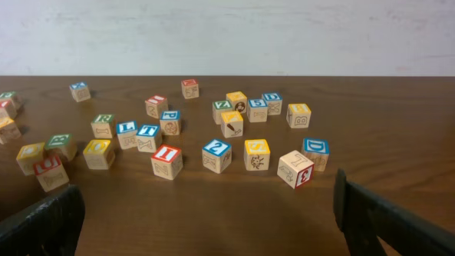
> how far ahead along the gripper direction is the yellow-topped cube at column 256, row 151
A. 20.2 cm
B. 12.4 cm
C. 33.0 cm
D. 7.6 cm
A
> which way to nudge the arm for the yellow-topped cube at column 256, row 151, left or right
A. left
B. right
B
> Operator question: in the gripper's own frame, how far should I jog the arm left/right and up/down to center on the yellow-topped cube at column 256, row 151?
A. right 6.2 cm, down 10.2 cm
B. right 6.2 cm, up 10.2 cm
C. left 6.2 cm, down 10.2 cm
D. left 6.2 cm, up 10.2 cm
A
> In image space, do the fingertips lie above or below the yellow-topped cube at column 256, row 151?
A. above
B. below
B
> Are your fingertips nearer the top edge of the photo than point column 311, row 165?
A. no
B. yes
A
